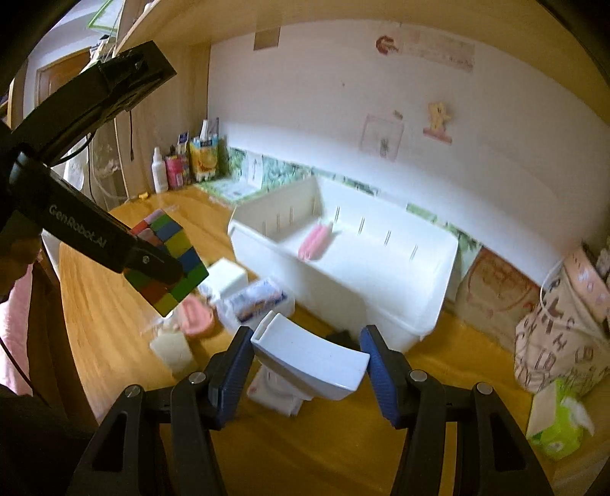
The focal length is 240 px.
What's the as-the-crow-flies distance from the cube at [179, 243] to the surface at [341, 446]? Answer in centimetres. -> Around 23.7 centimetres.
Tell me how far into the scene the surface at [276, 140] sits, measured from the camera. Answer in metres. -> I'd say 0.482 metres.
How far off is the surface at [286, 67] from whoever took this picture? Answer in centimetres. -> That's 36.2 centimetres.
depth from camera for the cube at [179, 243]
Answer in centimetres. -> It's roughly 14.5 centimetres from the lens.
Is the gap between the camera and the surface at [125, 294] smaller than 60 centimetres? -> yes
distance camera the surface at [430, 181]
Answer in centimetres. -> Roughly 33.6 centimetres from the viewpoint.
